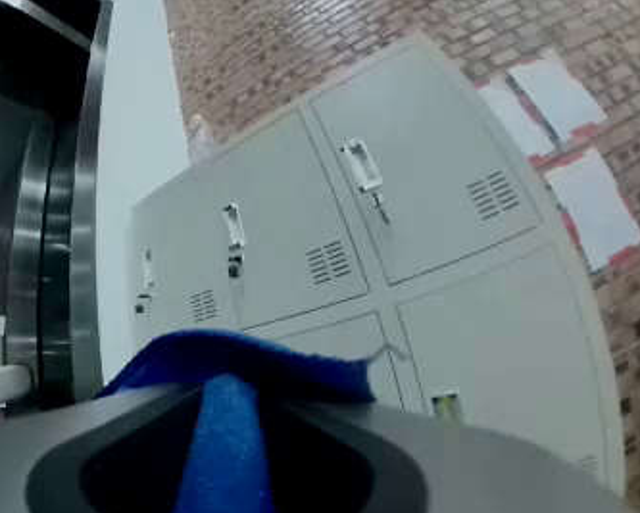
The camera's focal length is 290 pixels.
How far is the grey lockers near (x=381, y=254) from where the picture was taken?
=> approx. 498 millimetres
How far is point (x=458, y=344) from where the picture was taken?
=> approx. 438 millimetres
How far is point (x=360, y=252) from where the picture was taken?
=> approx. 511 millimetres
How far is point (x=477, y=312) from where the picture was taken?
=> approx. 438 millimetres
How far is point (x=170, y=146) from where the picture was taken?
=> approx. 1129 millimetres
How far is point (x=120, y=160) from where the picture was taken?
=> approx. 799 millimetres
